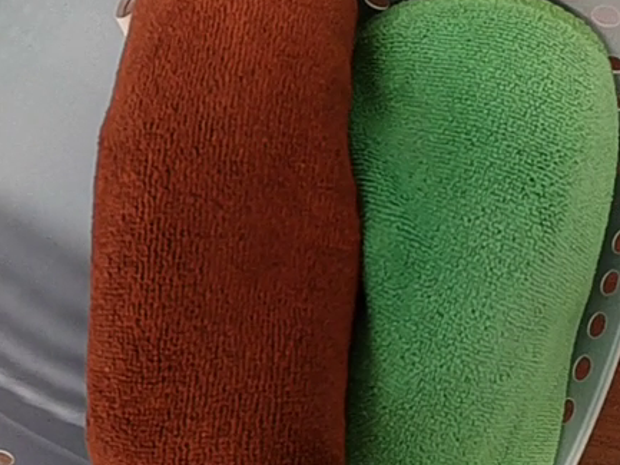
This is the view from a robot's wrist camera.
Along the viewing direction, how far away is the surface at (106, 235)? No need to be exact.

Somewhere near 99 millimetres.

Need depth of the surface at (56, 188) from the camera. No need to be exact.

It's about 163 millimetres away.

Between the surface at (56, 188) and the surface at (106, 235), how far is it? No need to be exact.

The distance is about 82 millimetres.

Which of the surface at (504, 130) and the surface at (36, 289) is at the greater distance from the camera?

The surface at (36, 289) is further away.

Which of these is closer to the viewer: the surface at (82, 112) or the surface at (151, 305)?

Looks like the surface at (151, 305).

Looking at this photo, what's the depth of the surface at (530, 278)? No need to be exact.

Around 104 millimetres.

Any idea how far the surface at (36, 289) is from the surface at (504, 130)? No need to be exact.

Around 163 millimetres, point to point.

What's the distance between the surface at (82, 112) and the surface at (530, 278)? No need to be exact.

Around 159 millimetres, point to point.

